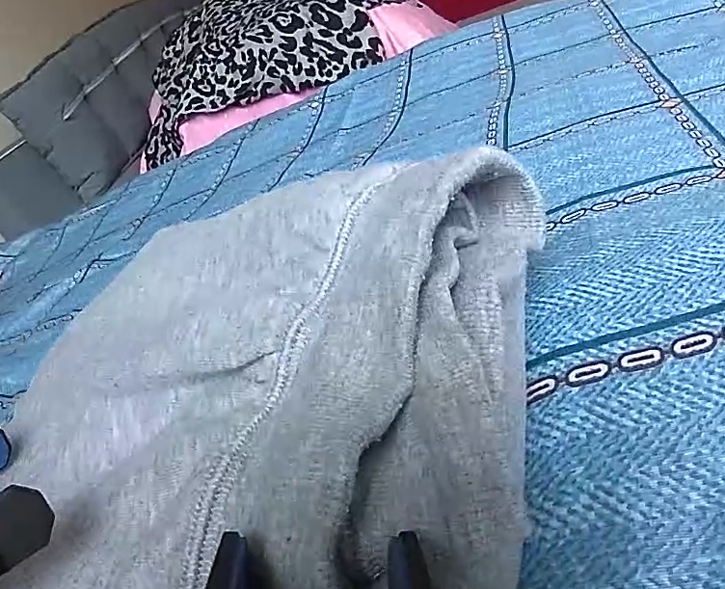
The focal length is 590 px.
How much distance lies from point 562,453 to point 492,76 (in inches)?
21.19

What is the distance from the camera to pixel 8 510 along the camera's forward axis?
12.4 centimetres

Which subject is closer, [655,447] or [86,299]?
[655,447]

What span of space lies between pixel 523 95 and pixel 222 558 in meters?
0.469

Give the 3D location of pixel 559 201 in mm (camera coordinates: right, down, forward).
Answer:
(100, -50, 291)

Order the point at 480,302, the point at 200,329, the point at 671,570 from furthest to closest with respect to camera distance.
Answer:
the point at 200,329
the point at 480,302
the point at 671,570

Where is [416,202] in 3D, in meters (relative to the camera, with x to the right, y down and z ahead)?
(0.016, -0.027, 0.174)

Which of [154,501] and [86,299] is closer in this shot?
[154,501]

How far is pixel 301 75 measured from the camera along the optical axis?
1.162 meters

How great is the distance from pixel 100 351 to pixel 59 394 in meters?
0.026

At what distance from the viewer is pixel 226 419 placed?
0.532 ft

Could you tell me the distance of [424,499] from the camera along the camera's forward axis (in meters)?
0.126

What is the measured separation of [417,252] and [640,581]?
0.323 ft

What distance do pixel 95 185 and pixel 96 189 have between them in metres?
0.012

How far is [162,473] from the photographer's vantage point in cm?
15.8

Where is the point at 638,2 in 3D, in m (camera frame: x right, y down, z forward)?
(0.320, -0.352, 0.578)

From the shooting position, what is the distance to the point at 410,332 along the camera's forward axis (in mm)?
144

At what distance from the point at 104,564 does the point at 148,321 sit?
105mm

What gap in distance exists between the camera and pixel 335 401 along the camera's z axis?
0.445ft

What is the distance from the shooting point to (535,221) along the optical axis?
19.2 centimetres

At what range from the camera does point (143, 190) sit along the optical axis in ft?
2.905

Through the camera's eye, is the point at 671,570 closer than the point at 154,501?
Yes

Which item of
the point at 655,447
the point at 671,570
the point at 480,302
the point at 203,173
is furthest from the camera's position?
the point at 203,173
